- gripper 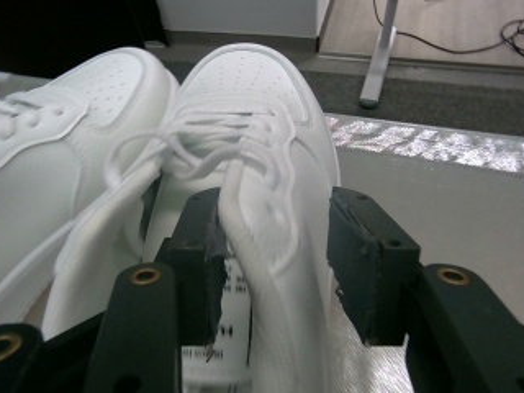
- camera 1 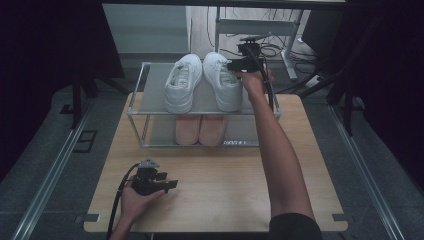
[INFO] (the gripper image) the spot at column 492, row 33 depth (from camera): 157.4 cm
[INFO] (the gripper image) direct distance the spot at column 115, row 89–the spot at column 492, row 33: 186.0 cm
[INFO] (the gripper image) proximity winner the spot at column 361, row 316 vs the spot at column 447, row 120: The spot at column 361, row 316
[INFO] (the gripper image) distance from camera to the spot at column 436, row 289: 6.7 cm
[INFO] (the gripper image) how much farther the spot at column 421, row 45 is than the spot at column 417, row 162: 136.0 cm
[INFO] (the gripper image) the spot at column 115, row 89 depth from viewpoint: 20.3 cm
